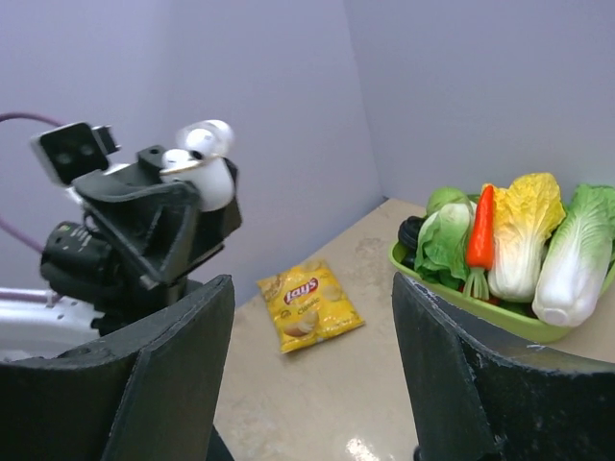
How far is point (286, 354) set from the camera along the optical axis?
2.390 ft

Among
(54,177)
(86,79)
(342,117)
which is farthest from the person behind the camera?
(342,117)

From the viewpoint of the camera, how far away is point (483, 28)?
2.140 ft

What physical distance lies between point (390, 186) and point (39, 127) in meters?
0.80

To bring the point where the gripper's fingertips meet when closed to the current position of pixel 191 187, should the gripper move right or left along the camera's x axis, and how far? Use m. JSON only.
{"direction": "left", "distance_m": 0.067}

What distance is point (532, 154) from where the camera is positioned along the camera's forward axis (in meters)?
0.70

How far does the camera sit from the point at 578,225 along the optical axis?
56.9 centimetres

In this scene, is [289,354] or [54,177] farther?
[289,354]

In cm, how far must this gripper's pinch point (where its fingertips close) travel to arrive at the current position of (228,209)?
12.9

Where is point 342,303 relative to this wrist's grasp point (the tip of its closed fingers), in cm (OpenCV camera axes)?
(5.7, 11.8, 61.1)

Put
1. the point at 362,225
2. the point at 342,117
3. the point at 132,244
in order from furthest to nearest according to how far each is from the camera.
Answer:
1. the point at 362,225
2. the point at 342,117
3. the point at 132,244

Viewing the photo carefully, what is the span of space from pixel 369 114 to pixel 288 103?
24.3 cm

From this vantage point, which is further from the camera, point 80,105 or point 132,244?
point 80,105

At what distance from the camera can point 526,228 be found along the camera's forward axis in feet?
1.95

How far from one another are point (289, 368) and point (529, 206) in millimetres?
497

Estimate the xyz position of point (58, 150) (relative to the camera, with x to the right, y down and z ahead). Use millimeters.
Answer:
(-197, -66, 286)

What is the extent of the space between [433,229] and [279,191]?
39.2 cm

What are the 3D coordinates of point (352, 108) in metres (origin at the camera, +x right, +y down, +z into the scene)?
(0.094, -0.326, 0.958)

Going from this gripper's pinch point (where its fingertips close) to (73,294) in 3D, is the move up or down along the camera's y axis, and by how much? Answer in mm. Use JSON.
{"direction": "down", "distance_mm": 34}

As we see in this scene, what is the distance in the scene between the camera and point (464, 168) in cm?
83.7

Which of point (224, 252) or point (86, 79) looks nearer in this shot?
point (86, 79)

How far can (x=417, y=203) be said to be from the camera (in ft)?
3.33

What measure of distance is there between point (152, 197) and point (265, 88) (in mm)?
644

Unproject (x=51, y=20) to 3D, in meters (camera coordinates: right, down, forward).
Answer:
(-0.401, -0.328, 0.569)

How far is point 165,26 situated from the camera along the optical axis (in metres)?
0.66

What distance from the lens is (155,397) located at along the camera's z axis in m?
0.08

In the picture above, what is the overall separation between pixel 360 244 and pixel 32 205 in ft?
2.21
